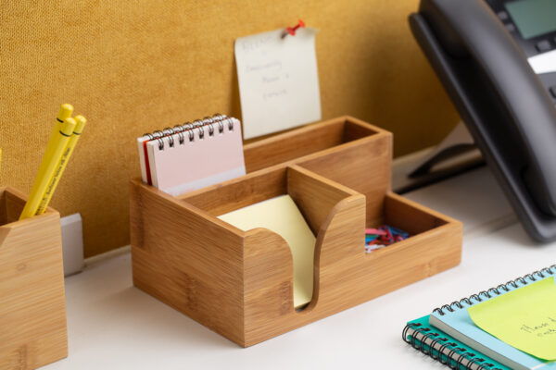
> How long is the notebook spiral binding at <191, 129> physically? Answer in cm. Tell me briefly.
6.8 centimetres.
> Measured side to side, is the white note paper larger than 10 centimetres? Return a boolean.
False
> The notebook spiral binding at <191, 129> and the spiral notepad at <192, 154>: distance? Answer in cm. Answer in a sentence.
The distance is about 2.0 centimetres.
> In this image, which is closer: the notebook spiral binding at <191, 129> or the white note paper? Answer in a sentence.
The notebook spiral binding is closer to the camera.
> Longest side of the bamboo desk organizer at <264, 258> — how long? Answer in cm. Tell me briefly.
About 25.4 centimetres, I think.
